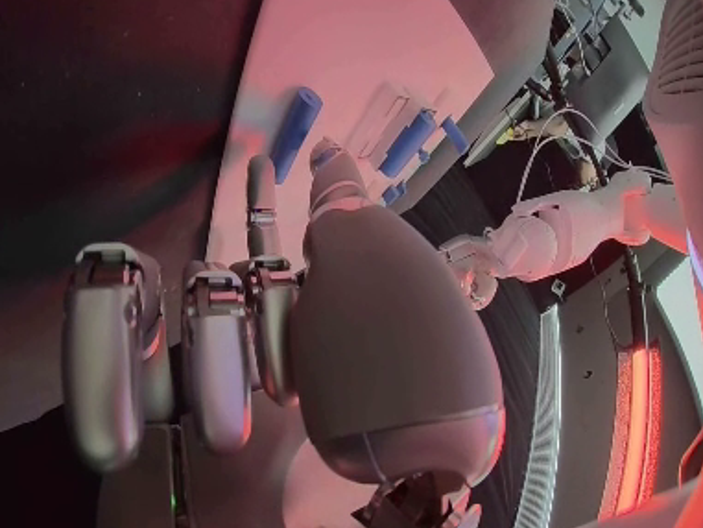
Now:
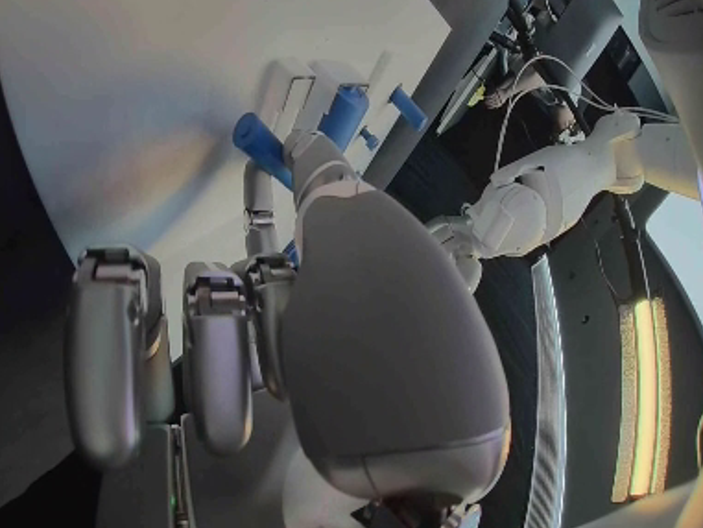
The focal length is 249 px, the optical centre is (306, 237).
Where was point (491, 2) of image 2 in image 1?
[530, 50]
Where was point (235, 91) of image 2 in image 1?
[359, 95]
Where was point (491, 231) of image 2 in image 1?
[508, 252]
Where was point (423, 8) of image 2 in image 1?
[477, 58]
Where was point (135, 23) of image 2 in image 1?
[333, 32]
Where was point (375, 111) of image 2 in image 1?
[433, 133]
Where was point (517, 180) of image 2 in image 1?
[534, 213]
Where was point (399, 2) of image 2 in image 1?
[462, 54]
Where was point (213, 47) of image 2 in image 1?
[360, 62]
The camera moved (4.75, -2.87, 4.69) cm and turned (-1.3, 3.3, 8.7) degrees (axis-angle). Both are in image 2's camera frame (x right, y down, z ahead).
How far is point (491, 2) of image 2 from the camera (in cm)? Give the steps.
Match in image 1: (530, 50)
Lens distortion: too large to triangulate
Depth ≈ 29.4 cm
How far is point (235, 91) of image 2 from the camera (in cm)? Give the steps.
Match in image 1: (359, 95)
Lens distortion: too large to triangulate
Depth ≈ 10.6 cm
